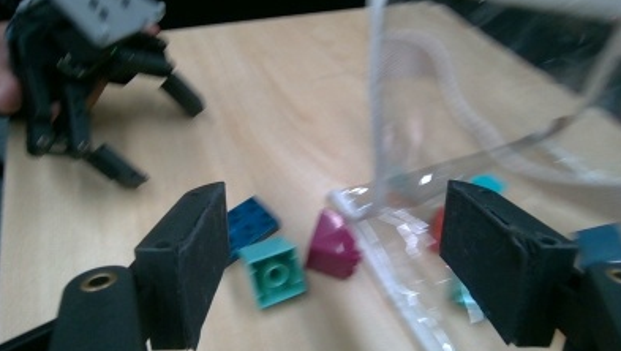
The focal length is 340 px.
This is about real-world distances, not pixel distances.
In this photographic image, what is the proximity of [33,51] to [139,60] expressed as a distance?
0.07m

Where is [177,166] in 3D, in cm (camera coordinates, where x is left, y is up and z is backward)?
(11.1, 0.7, -28.5)

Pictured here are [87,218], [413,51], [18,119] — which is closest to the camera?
[413,51]

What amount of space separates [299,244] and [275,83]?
203 millimetres

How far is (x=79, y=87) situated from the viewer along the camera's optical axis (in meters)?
0.24

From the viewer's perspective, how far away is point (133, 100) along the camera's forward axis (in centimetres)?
33.6

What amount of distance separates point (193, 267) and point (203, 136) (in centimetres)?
25.7

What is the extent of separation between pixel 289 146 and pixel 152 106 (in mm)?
142

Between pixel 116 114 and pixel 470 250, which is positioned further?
pixel 116 114

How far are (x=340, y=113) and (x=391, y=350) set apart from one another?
22.7 centimetres

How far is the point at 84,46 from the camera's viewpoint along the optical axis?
223mm

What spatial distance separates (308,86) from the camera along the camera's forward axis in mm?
383

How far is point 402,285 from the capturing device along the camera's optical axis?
0.23 metres

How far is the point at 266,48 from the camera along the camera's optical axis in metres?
0.43

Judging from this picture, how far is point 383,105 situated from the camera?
0.20 m

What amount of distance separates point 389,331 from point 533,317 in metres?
0.16

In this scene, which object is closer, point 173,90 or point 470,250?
point 470,250

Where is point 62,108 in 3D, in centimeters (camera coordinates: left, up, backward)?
(16.8, 4.6, -23.0)

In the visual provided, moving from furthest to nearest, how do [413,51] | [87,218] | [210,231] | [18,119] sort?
[18,119] > [87,218] > [413,51] > [210,231]

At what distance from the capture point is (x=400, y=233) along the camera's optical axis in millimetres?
263

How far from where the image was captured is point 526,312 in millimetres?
71

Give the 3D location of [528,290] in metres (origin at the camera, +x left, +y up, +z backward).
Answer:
(-0.044, -0.023, -0.069)

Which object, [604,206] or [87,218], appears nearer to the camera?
[87,218]
